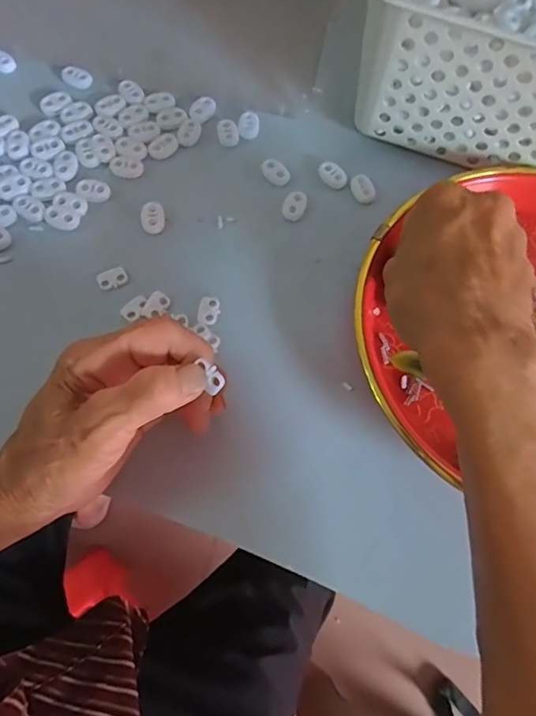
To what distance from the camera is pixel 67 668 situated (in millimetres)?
395

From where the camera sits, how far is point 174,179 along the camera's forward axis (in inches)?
13.92

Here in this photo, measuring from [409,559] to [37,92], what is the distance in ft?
1.302

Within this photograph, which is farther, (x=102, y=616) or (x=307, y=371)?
(x=102, y=616)

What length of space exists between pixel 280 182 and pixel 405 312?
0.169 meters

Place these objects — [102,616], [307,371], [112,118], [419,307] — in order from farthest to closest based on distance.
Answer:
1. [102,616]
2. [112,118]
3. [307,371]
4. [419,307]

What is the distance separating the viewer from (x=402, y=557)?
0.916 feet

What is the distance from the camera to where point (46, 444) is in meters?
0.231

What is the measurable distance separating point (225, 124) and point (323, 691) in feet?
2.753

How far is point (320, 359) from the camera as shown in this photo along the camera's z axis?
1.042 ft

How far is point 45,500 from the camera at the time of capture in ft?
0.772

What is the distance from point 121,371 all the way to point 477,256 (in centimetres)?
17.3

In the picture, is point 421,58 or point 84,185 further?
point 84,185

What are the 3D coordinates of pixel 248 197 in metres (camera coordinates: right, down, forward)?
(-0.013, -0.109, 0.352)

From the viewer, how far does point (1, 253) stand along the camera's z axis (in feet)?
1.080

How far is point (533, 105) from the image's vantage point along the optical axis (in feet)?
0.982

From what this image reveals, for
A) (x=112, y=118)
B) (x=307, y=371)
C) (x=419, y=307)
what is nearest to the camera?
(x=419, y=307)

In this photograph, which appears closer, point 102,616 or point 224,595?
point 102,616

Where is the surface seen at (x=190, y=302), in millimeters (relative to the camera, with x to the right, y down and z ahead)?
(-49, -35, 327)

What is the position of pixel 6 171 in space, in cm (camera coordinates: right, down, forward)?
(-17.4, -12.4, 34.5)

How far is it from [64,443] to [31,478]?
22mm

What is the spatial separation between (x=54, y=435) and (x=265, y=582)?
0.343 metres

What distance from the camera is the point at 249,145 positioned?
0.368 metres
